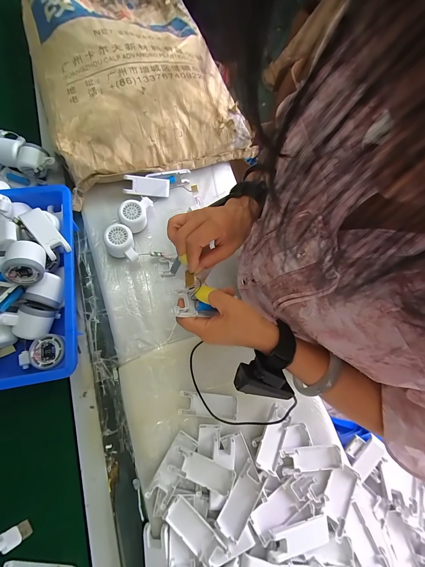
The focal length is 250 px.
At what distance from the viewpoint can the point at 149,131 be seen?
0.508 metres

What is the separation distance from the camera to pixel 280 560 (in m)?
0.394

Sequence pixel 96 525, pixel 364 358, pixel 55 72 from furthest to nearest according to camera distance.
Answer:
pixel 55 72, pixel 96 525, pixel 364 358

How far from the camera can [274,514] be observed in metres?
0.421

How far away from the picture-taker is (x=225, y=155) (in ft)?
2.010

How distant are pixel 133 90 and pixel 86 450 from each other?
0.686 m

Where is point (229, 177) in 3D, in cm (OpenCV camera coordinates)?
(4.3, -28.9, 68.2)

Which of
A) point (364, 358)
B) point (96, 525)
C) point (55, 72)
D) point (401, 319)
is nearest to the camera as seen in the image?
point (401, 319)

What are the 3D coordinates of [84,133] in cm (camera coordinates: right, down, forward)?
(-26.2, -30.6, 48.0)

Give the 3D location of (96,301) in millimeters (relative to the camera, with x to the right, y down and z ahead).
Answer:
(-237, 36, 492)

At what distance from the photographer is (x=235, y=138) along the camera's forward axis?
595 millimetres

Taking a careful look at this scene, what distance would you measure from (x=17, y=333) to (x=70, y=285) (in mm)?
113

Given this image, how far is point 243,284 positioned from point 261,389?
0.202m

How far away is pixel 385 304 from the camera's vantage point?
0.751 feet

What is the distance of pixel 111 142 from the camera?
0.503 metres

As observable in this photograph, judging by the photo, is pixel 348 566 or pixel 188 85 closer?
pixel 348 566

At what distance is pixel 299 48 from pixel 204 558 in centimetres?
215.7

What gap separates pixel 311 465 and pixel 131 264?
49.6 cm

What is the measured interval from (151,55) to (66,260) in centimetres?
50.1

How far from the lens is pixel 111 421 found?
440 millimetres

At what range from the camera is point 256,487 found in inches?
16.69

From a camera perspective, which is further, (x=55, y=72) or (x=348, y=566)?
(x=55, y=72)
